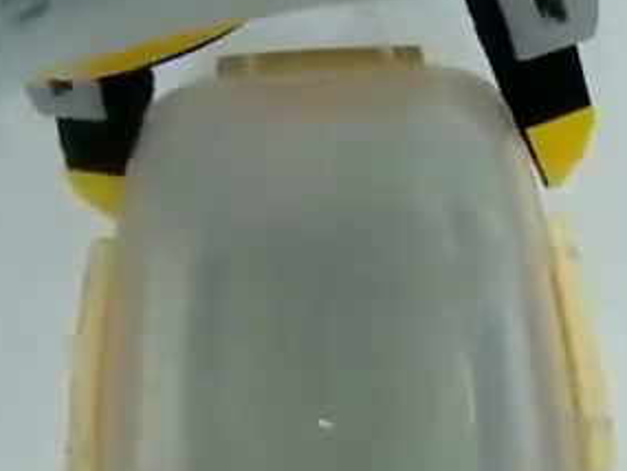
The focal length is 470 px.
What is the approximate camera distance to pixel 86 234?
0.644 ft

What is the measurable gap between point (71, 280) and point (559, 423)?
19.1 centimetres

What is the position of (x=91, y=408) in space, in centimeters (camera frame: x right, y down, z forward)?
(-5.0, 3.7, 8.9)

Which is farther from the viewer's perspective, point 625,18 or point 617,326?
point 625,18

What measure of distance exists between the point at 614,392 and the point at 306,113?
152 mm

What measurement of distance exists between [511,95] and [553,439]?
82mm

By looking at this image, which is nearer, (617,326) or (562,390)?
(562,390)

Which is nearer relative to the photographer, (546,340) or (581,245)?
(546,340)

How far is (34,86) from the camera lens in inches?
4.12

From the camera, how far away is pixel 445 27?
0.25 meters

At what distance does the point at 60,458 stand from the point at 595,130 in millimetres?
291

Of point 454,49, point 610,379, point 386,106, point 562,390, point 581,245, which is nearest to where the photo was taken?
point 562,390

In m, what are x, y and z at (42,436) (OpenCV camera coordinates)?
(-0.112, 0.078, 0.154)

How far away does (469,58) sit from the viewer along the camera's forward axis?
0.769 ft

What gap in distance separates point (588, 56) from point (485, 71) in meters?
0.08

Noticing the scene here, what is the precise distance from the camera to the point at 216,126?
0.12m

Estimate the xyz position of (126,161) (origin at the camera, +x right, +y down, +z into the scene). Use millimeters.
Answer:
(-53, -22, 124)

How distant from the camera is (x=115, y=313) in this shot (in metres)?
0.10

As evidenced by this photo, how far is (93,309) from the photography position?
0.10 m

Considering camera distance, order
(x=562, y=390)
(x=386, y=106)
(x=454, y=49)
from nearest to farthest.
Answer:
1. (x=562, y=390)
2. (x=386, y=106)
3. (x=454, y=49)

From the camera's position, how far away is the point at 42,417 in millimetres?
158

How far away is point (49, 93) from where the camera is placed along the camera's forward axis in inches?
4.21

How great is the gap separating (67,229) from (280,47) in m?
0.15
